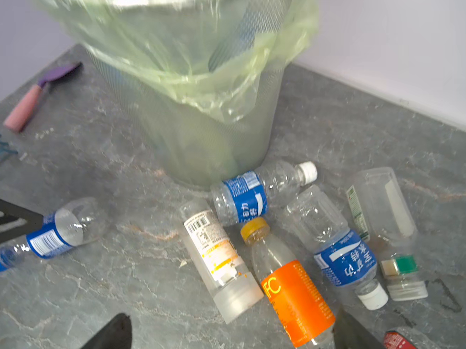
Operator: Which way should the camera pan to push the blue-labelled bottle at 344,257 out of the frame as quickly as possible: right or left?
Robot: left
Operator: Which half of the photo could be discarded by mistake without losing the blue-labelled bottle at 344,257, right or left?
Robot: left
